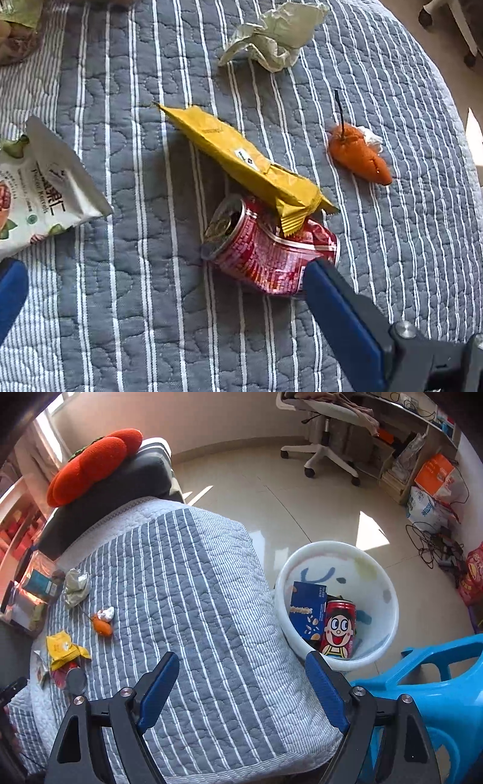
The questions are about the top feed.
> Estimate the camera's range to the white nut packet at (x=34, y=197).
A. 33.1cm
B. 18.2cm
B
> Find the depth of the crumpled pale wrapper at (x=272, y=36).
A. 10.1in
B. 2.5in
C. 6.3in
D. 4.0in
A
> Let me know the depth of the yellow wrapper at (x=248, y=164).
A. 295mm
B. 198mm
B
